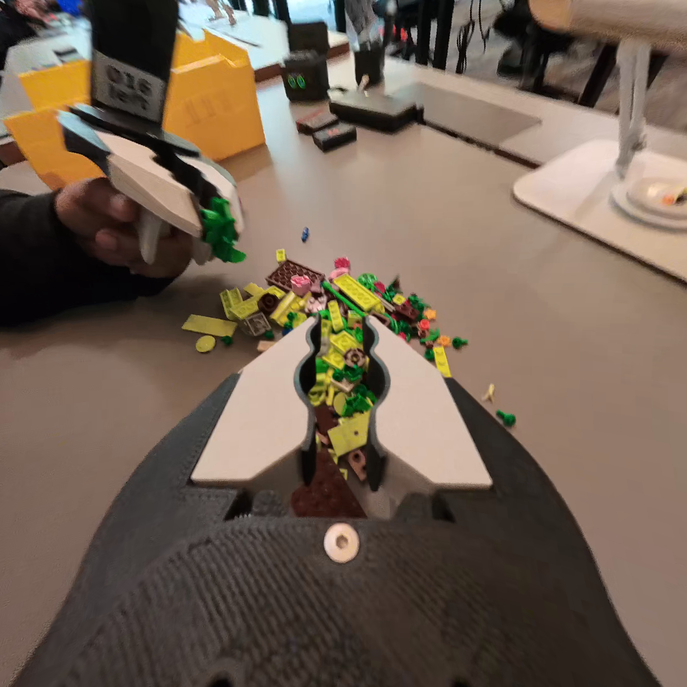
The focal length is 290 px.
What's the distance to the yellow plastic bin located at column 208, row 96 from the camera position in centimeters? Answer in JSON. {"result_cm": 36.6}
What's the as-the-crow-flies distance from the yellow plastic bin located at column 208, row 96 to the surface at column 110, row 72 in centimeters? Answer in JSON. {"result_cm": 22.0}
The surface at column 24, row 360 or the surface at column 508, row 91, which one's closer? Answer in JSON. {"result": "surface at column 24, row 360"}
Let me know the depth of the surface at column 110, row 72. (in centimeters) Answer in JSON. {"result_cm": 19.1}
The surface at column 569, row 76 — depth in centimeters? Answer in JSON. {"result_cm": 216.5}
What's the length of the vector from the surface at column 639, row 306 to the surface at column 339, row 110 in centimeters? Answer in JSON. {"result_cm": 47.1}
